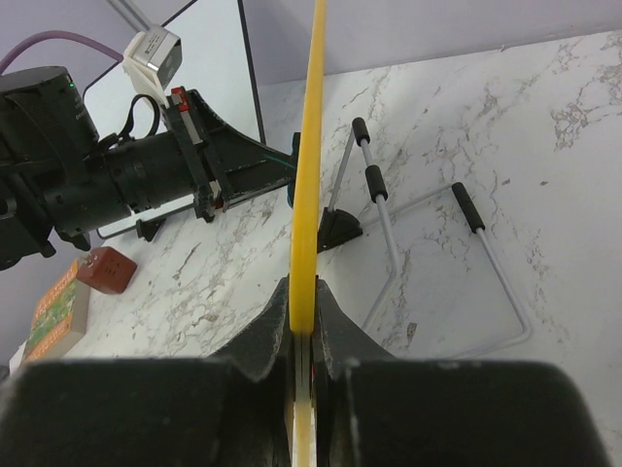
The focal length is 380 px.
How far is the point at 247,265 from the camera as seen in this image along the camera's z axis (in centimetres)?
44.6

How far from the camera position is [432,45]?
46.0 cm

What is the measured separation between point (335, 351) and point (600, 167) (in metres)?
0.287

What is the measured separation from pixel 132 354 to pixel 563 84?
551 millimetres

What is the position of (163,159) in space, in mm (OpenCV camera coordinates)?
(-116, -60, 303)

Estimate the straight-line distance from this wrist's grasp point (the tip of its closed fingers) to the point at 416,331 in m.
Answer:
0.162

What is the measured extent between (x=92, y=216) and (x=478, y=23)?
1.396ft

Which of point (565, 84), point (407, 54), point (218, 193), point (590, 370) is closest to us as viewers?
point (590, 370)

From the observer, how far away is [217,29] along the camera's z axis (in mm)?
529

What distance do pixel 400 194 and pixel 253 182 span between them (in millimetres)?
142

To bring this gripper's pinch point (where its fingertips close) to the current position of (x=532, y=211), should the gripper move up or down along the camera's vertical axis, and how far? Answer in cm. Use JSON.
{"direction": "up", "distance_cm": 3.8}

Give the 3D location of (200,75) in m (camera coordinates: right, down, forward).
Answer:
(-0.157, -0.230, 0.547)

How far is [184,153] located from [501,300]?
25.7 centimetres

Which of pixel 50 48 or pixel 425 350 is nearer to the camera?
pixel 425 350

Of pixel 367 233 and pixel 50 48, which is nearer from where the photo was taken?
pixel 367 233

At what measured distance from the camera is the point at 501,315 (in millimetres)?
251

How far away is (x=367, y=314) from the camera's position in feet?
1.028

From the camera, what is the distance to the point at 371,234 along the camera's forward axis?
36.0 centimetres

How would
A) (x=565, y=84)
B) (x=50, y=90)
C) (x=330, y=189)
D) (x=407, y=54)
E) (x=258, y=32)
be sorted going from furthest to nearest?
1. (x=258, y=32)
2. (x=407, y=54)
3. (x=330, y=189)
4. (x=565, y=84)
5. (x=50, y=90)

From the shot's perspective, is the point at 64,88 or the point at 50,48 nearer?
the point at 64,88

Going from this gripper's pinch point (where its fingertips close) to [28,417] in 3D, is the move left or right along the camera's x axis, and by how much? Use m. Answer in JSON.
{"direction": "left", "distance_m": 0.022}

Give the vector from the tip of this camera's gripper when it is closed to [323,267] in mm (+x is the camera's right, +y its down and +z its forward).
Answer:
(15, 11, 224)

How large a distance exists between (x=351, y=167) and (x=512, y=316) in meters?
0.245

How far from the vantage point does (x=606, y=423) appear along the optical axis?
0.192 m

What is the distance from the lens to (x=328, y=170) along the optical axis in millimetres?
460

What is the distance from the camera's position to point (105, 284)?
580 millimetres

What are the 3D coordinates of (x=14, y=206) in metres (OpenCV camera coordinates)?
(-0.207, -0.020, 0.264)
